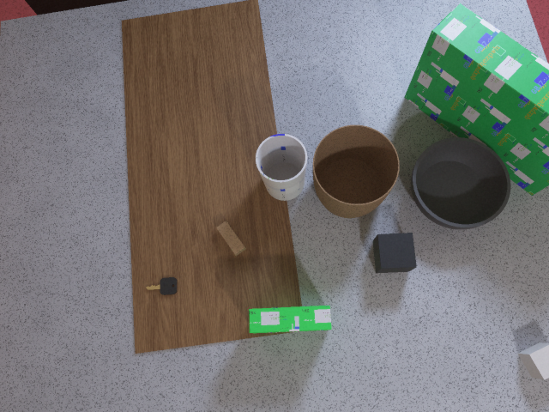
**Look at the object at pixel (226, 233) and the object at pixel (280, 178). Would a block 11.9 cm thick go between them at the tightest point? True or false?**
false

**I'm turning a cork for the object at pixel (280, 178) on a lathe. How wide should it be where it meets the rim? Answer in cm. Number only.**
6.4

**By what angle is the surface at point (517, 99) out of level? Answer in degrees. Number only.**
90

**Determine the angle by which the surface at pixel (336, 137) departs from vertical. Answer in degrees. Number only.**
1

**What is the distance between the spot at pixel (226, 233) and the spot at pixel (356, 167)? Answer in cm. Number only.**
22.3

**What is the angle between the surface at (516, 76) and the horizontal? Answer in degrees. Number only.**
0

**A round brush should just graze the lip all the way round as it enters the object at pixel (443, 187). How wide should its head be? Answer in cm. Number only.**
12.4

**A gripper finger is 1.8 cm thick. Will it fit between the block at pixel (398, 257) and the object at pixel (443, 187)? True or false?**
true

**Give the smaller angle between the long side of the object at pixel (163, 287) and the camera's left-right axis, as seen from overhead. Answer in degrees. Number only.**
4

